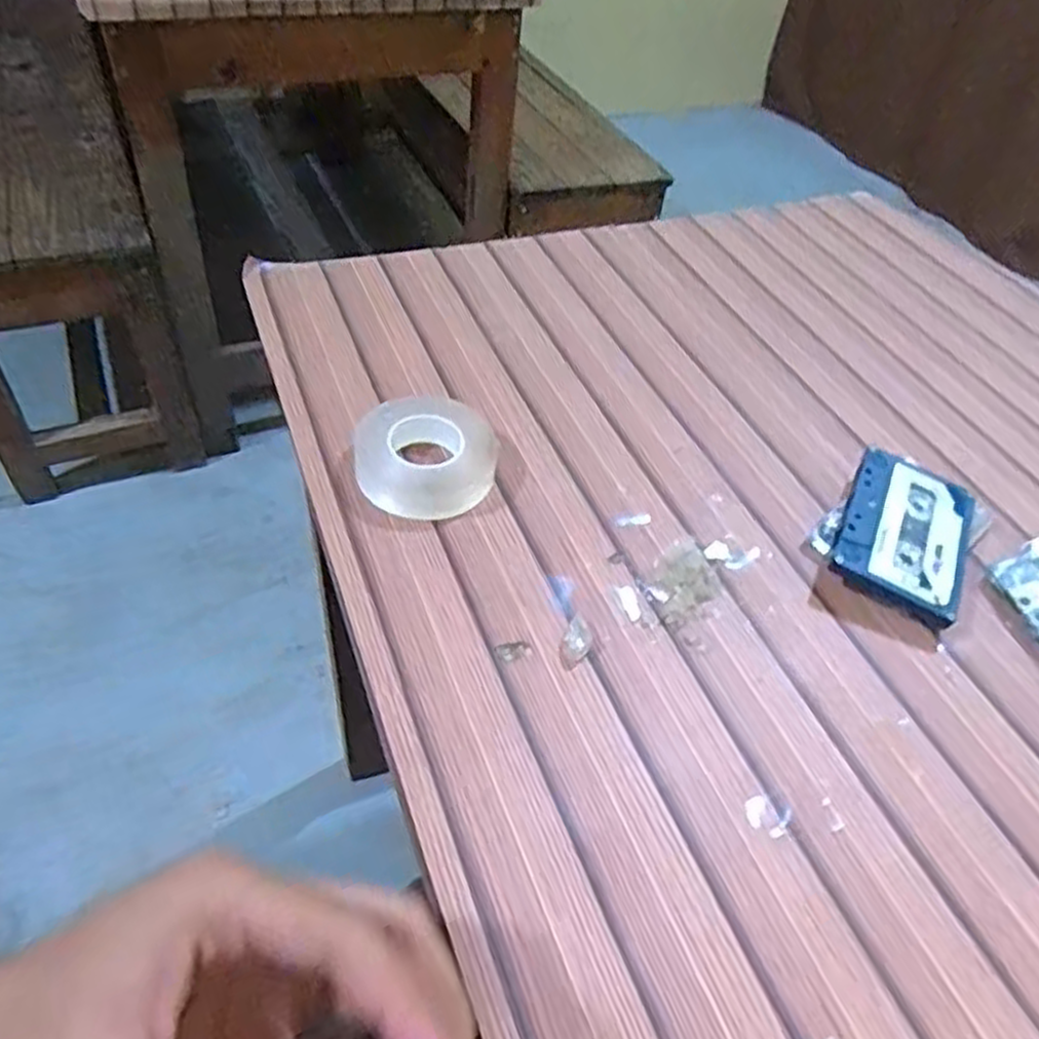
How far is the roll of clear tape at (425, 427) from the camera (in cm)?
44.1
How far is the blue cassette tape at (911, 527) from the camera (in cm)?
43.3
